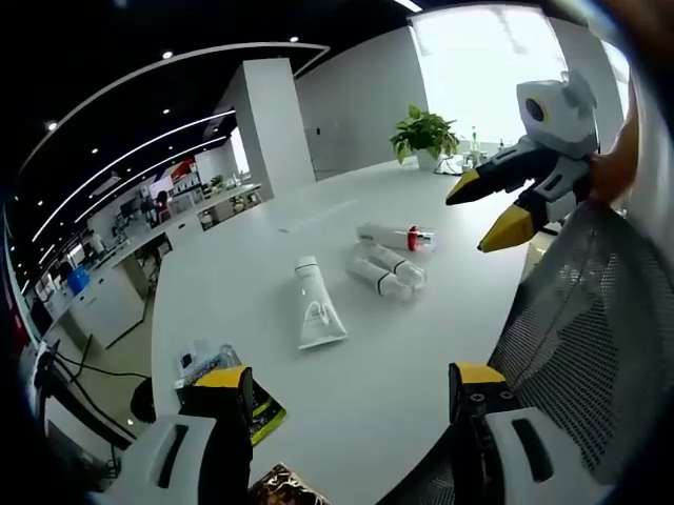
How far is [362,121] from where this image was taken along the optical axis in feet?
8.513

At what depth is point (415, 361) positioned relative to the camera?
211mm

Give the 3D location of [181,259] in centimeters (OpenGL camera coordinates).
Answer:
(-62.4, 2.4, -66.7)

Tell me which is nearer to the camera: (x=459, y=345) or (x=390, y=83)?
(x=459, y=345)

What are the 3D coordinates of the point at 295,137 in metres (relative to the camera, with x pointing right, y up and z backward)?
(-0.689, 1.689, -2.519)

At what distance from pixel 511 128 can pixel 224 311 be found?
258.8 centimetres

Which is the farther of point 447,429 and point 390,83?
point 390,83

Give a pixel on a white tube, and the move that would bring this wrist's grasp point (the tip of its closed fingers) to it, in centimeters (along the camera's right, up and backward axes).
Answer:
(313,316), offset (-4.3, -1.6, -16.2)

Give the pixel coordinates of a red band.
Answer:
(412, 239)

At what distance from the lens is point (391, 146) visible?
255.0 centimetres

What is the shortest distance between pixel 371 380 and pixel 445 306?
0.448ft

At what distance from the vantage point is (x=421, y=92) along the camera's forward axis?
188.6 centimetres

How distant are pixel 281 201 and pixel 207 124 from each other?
5.297 metres

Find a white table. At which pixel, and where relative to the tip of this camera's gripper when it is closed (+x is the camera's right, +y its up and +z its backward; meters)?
(263,263), offset (-0.186, 0.055, -0.352)

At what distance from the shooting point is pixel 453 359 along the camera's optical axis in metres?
0.199

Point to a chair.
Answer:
(590, 337)

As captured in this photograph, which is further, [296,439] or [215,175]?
[215,175]

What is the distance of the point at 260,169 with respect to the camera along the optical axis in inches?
99.58

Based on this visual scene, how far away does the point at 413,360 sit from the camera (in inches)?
8.34

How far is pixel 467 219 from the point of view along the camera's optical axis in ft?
1.554

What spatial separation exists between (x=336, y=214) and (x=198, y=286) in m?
0.442
